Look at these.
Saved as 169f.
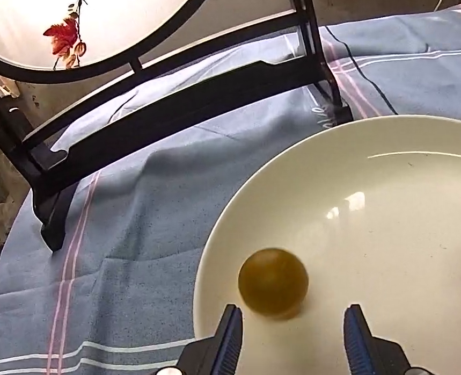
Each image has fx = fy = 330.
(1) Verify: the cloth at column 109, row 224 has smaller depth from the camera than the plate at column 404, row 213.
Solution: no
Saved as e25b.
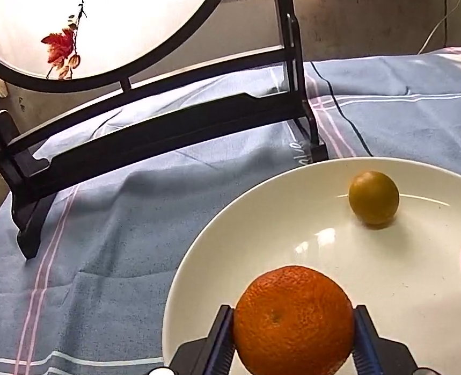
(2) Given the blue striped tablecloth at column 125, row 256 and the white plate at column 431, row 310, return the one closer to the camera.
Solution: the white plate
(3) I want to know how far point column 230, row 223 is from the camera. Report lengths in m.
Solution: 0.238 m
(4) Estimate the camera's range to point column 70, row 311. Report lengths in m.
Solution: 0.230 m
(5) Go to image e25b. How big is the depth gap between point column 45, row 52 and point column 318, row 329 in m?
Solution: 0.182 m
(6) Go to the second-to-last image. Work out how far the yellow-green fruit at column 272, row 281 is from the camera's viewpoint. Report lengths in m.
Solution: 0.163 m
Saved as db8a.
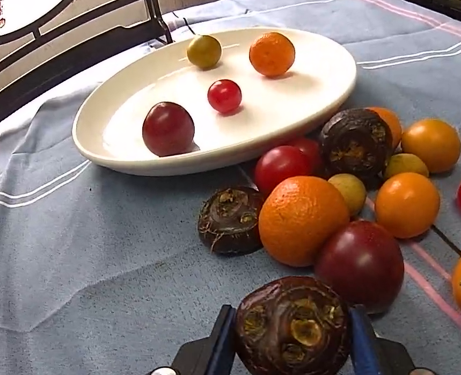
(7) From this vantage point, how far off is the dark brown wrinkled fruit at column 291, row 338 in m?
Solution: 0.095 m
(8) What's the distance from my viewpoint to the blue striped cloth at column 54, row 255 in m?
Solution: 0.207 m
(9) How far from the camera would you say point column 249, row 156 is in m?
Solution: 0.205 m
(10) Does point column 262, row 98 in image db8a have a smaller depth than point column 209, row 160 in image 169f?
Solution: yes
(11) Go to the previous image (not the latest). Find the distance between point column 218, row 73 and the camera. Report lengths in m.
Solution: 0.320 m
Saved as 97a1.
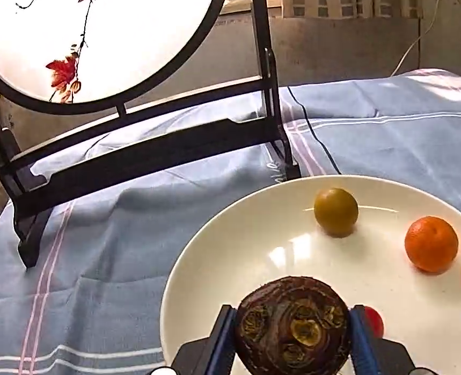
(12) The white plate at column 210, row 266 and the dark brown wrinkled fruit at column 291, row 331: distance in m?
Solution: 0.167 m
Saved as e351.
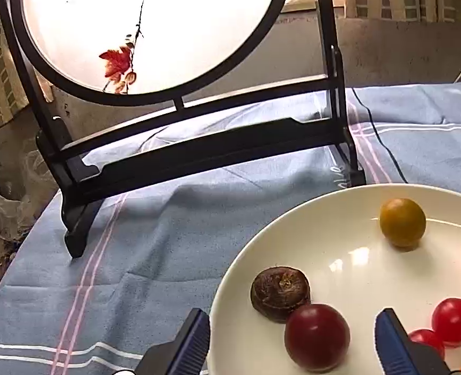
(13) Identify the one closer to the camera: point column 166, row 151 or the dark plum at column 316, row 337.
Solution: the dark plum at column 316, row 337
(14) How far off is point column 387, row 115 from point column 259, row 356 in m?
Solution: 0.402 m
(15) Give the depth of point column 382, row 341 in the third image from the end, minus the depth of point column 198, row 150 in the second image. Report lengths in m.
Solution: -0.312 m
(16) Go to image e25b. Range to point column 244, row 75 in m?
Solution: 0.525 m
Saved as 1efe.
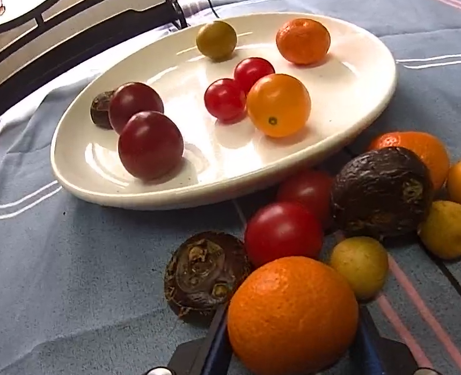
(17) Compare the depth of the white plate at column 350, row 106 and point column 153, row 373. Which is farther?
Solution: the white plate at column 350, row 106
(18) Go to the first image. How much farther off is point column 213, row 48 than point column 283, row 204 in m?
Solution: 0.074 m
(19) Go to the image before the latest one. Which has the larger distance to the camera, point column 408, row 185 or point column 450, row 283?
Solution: point column 408, row 185
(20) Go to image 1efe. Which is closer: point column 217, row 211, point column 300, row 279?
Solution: point column 300, row 279
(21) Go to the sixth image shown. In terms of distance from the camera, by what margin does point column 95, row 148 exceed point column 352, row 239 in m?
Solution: 0.118 m
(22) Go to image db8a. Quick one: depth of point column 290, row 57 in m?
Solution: 0.303 m
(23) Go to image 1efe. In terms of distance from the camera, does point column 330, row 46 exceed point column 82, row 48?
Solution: no
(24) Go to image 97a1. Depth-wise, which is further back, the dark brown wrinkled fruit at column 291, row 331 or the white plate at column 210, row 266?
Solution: the white plate
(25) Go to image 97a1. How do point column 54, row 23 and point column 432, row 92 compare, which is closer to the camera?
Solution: point column 54, row 23
